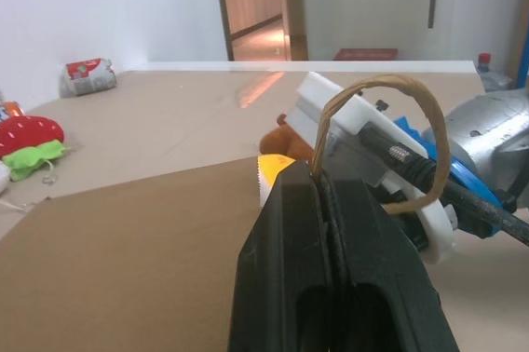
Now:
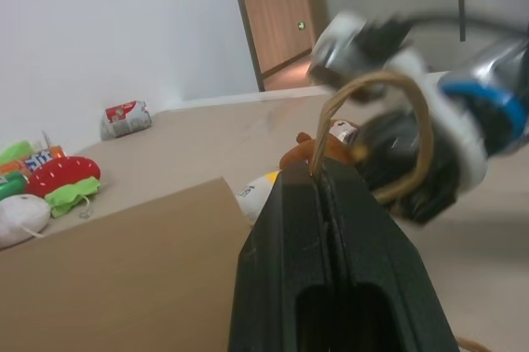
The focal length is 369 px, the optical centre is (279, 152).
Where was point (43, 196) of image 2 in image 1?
[0, 158]
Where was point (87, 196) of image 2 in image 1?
[50, 161]
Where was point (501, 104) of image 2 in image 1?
moved
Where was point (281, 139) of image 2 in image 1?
[255, 115]
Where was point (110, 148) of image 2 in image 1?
[71, 107]
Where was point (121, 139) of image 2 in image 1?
[83, 98]
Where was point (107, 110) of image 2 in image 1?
[68, 65]
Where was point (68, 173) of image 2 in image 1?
[29, 135]
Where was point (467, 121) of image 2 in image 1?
moved
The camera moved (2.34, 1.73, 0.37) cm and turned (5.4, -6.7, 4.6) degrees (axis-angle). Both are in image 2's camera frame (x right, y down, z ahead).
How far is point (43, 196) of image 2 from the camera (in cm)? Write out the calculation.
Match in image 1: (0, 158)
Lens distortion: too large to triangulate
Estimated depth ≈ 46.3 cm
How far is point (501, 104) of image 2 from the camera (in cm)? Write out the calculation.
Match in image 1: it moved, so can't triangulate
Estimated depth ≈ 20.2 cm
